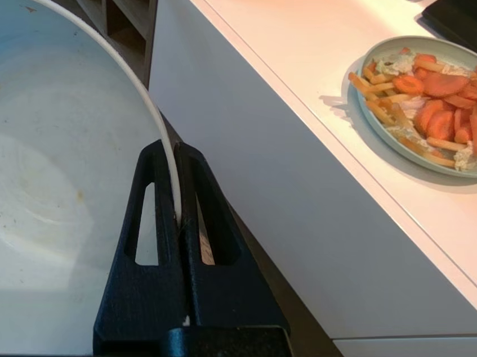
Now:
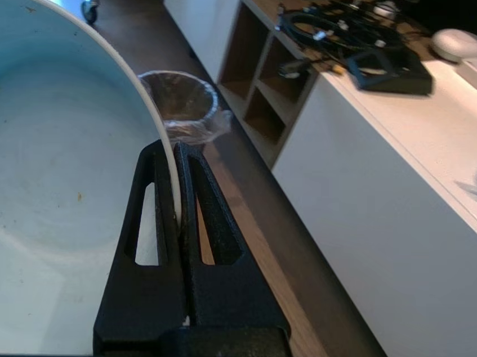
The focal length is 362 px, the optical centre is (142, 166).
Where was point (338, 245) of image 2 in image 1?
[224, 172]
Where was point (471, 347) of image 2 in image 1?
[346, 271]
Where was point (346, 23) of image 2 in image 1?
out of view
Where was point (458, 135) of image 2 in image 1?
[325, 28]
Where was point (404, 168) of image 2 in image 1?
[266, 90]
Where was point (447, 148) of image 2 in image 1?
[313, 50]
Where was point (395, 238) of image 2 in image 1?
[271, 166]
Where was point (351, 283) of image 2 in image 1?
[242, 208]
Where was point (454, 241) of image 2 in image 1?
[323, 172]
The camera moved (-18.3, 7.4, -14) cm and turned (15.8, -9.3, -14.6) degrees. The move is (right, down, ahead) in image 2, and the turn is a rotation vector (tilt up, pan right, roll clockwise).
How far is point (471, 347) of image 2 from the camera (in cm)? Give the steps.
In image 1: (346, 271)
Lens distortion: small
Corrected for the turn = (346, 271) rotated by (-15.8, 9.3, 14.6) degrees = (416, 489)
Disparity in y = 489 - 347 = 142 px
Pixels from centre = 489 - 166 = 323 px
Depth = (focal length * move down - pixels from centre * move ahead) / disparity = (362 * 7.4 - 323 * (-14)) / 142 = (2678.8 - (-4522)) / 142 = 7200.8 / 142 = 50.7 cm
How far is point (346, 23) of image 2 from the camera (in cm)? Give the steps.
In image 1: out of view, so can't triangulate
Depth by eye: about 79.3 cm
